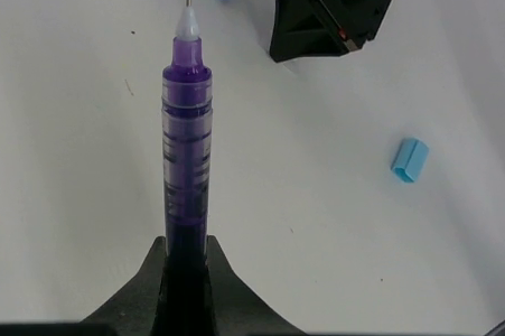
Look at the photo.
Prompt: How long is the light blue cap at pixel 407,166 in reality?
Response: 4.1 cm

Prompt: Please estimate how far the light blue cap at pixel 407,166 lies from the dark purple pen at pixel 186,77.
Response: 36.9 cm

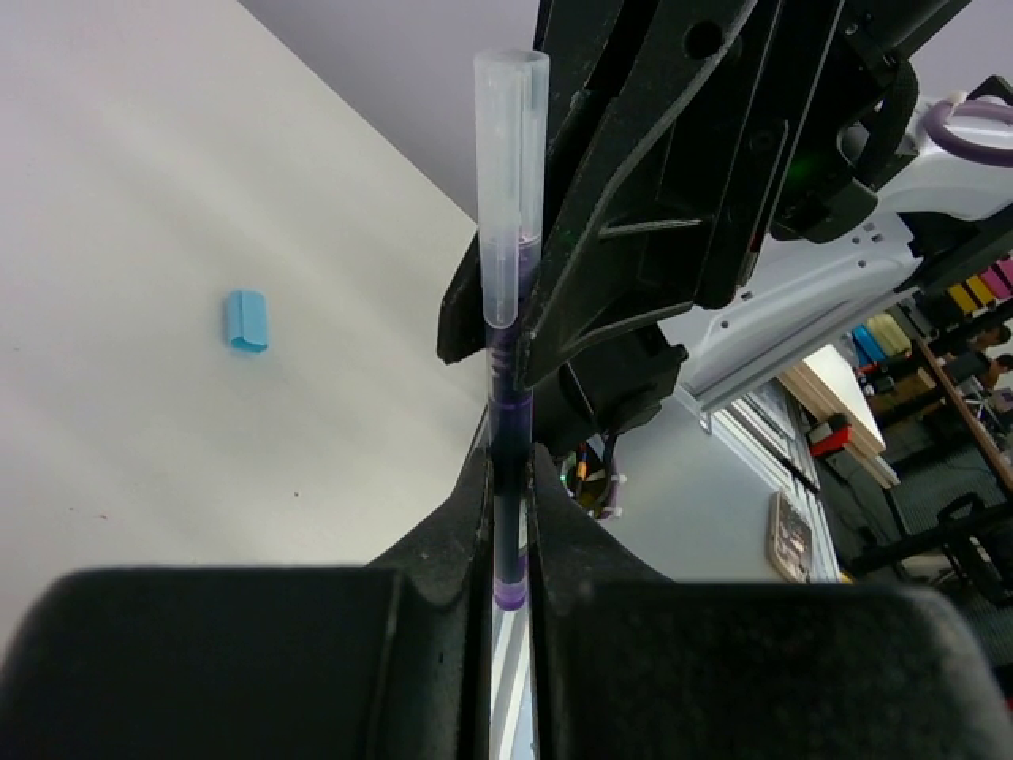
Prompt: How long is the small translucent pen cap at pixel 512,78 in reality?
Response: 4.5 cm

